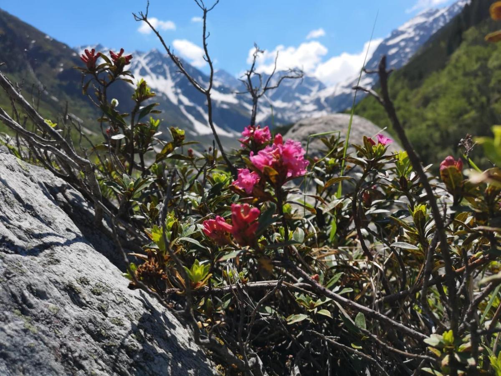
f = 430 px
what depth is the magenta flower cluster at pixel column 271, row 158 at The magenta flower cluster at pixel column 271, row 158 sits about 33.5 centimetres away.
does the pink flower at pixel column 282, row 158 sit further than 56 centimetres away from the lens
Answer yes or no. no
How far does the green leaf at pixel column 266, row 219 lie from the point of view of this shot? The depth is 31.9 centimetres.
